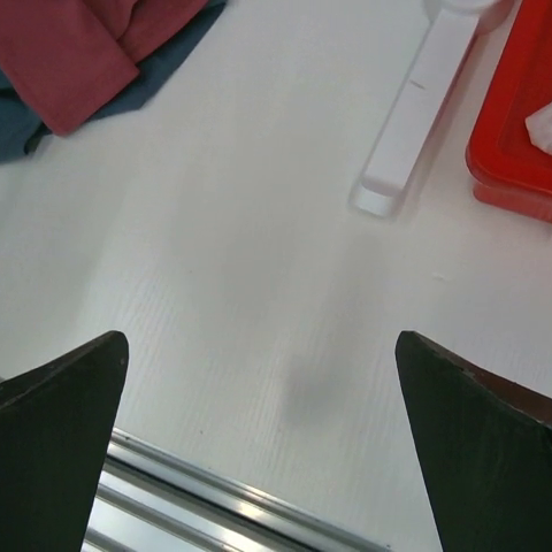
gripper advance to level with the maroon cloth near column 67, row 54	27 centimetres.
sideways alignment to the maroon cloth	Left 15 centimetres.
